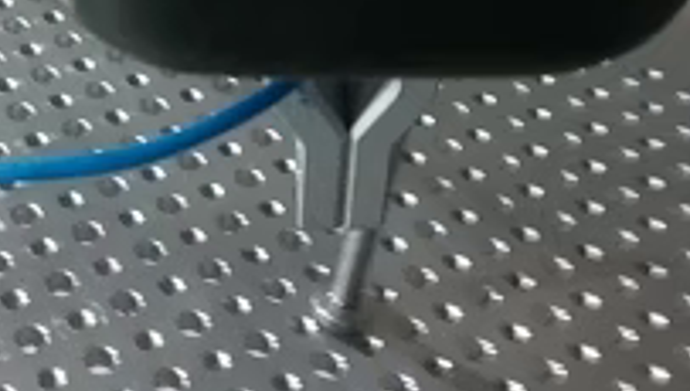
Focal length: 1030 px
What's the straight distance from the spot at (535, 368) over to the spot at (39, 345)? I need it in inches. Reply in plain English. The distance of the spot at (535, 368) from the spot at (39, 345) is about 5.6 inches.
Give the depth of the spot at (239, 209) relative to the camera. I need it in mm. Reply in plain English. Seen from the camera, the spot at (239, 209) lies at a depth of 323 millimeters.
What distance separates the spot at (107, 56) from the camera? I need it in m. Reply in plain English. The spot at (107, 56) lies at roughly 0.361 meters from the camera.
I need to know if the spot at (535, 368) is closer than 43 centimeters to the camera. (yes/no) yes
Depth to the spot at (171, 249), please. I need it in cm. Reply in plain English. The distance between the lens and the spot at (171, 249) is 30.8 centimeters.
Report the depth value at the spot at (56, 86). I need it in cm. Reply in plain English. From the viewpoint of this photo, the spot at (56, 86) is 34.5 centimeters away.
